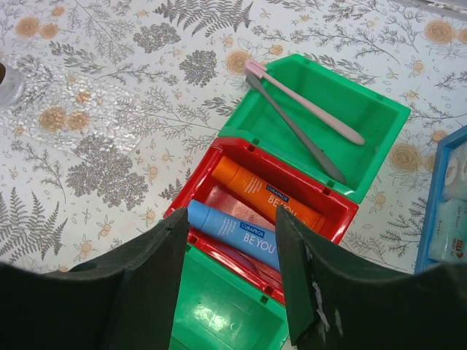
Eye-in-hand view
distance left right from fingers to the grey toothbrush located at (325,162), in mm? Positive means right. 113
How far is the orange tube beyond where the jaws currently end, along the gripper axis, in mm? 113
How far from the camera would you say the pink toothbrush located at (257,68) is, in mm? 352
Am I to the right of the pink toothbrush located at (257,68), meaning I should slide left? No.
Is the target, the blue toothpaste, left or right of where the fingers are? right
What is the distance between the camera and the blue toothpaste, in mm? 322
Would you say the orange tube is left or right of the gripper? right
